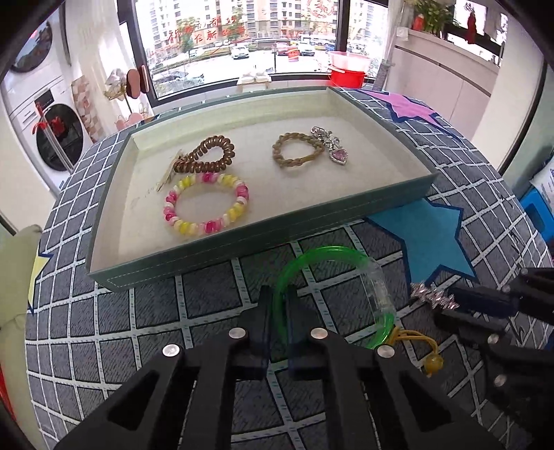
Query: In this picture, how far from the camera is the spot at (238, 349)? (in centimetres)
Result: It's about 7.3 centimetres away.
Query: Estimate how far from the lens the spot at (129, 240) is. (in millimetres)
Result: Looks like 150 millimetres.
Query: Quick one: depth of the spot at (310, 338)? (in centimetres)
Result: 7.6 centimetres from the camera.
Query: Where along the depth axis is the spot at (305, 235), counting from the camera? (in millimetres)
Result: About 149 millimetres from the camera.
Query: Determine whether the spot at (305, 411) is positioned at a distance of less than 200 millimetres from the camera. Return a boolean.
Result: true
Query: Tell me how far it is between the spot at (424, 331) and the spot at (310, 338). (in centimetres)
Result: I'd say 9.5 centimetres.
